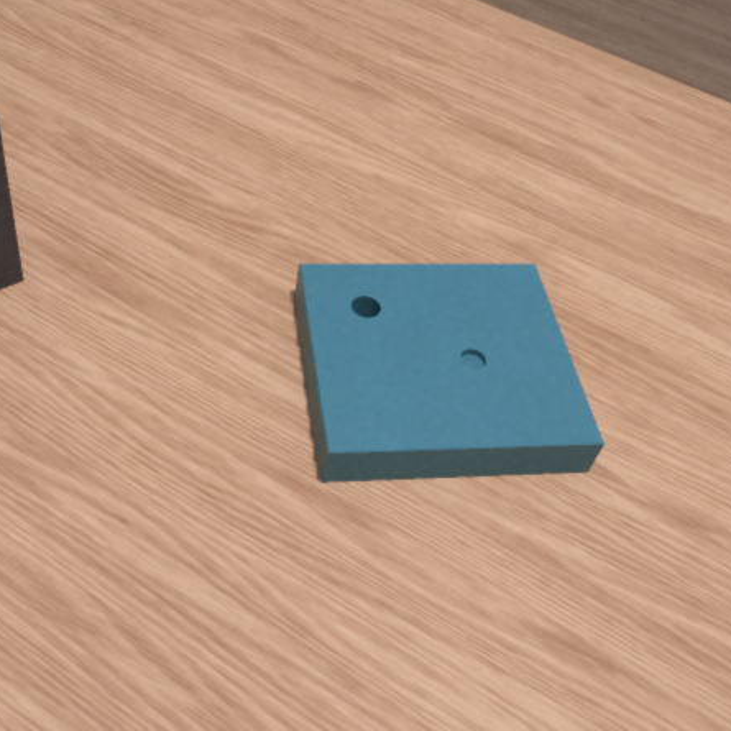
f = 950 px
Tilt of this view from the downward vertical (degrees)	41
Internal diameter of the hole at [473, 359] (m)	0.01
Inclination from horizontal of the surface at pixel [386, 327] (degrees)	0
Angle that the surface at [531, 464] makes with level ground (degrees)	90
